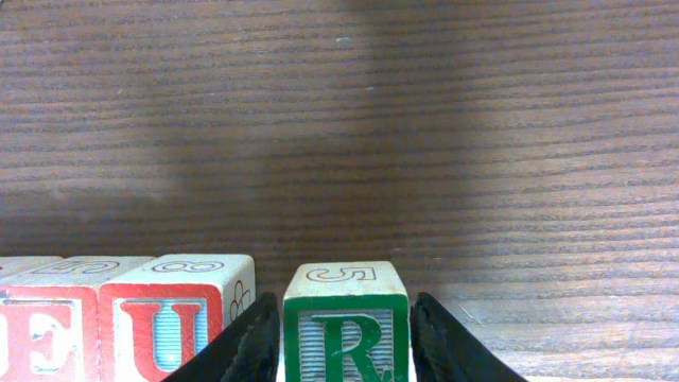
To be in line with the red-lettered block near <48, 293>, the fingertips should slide 6.9cm left.
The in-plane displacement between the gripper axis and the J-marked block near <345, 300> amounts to 0.2cm right and 1.6cm up.
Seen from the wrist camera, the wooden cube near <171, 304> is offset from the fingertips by 3.9cm left.
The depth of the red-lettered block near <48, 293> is 8.1cm.
